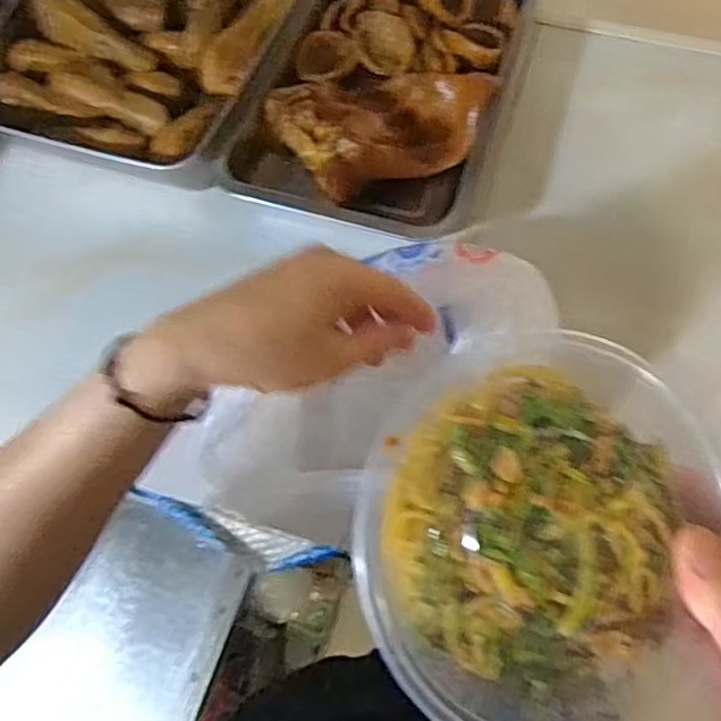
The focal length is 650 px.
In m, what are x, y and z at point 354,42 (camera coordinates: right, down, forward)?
(-0.006, -0.293, 0.563)

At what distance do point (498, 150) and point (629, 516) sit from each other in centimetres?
37.0

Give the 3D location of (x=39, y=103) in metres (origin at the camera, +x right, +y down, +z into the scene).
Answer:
(-0.268, -0.221, 0.564)

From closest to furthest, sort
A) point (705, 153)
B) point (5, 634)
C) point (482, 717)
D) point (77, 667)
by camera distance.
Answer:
point (482, 717) → point (5, 634) → point (705, 153) → point (77, 667)

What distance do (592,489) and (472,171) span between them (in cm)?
32.6

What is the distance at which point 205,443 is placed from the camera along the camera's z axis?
1.413ft

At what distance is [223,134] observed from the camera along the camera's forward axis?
1.699ft

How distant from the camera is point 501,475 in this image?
0.799ft

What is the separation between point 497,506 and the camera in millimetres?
243

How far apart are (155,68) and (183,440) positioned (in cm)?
33.8

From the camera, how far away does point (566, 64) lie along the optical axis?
0.556 meters

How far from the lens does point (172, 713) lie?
2.224ft

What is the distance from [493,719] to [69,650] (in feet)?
1.851

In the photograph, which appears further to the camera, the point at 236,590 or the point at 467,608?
the point at 236,590

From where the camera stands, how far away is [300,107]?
1.701 feet

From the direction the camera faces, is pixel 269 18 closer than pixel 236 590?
Yes

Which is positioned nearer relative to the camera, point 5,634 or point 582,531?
point 582,531

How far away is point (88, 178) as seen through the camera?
0.640 m

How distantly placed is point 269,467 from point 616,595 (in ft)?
0.768

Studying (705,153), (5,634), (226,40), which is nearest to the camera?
(5,634)

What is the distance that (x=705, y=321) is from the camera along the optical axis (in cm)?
45.6

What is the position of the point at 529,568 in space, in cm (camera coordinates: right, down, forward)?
(6.2, 7.2, 24.2)

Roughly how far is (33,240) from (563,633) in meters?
0.621
